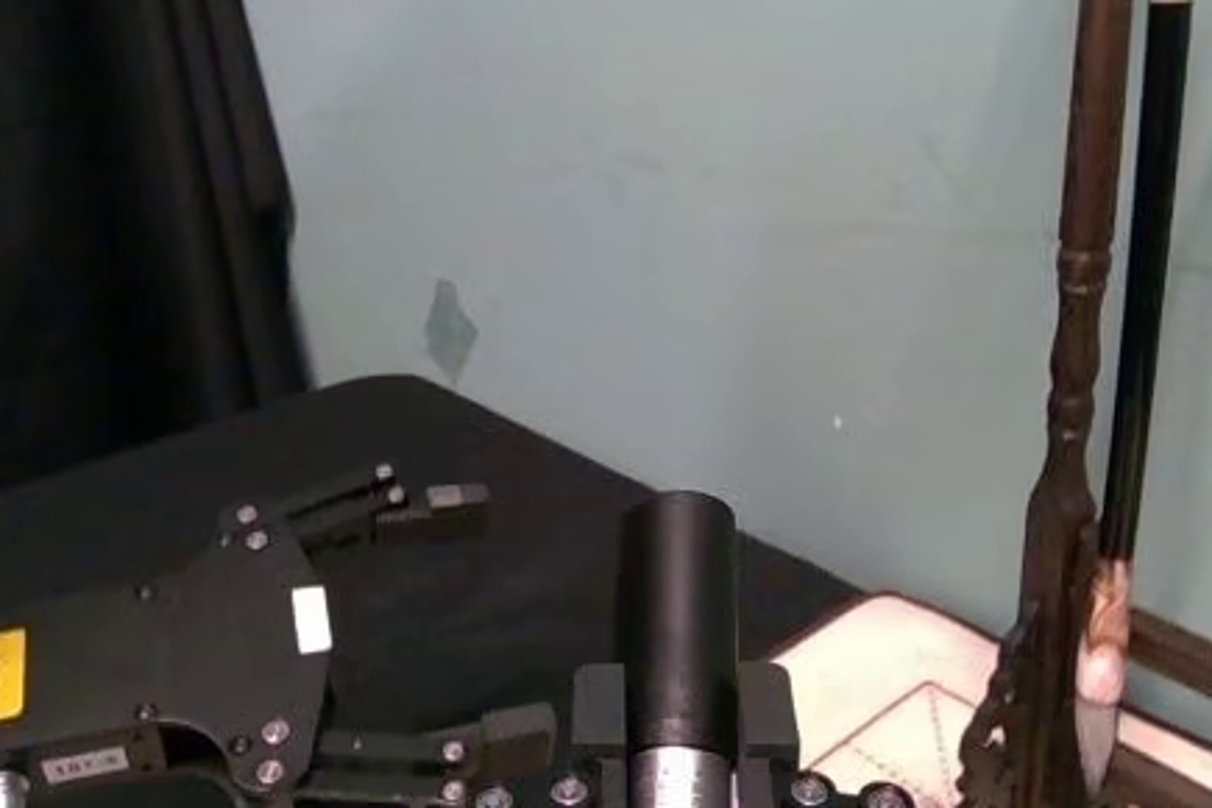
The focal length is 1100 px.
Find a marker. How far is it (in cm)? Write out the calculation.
Pixel: (681, 619)
Edge pixels: (628, 706), (736, 706)
Size in pixels = 736 - 628 = 108 px
Actual size: about 1.6 cm
Distance from the camera = focal length * actual size / size in pixels = 1100 * 1.6 / 108 = 16.3 cm
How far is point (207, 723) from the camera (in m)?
0.258
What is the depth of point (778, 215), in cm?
49.1
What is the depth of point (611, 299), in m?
0.600
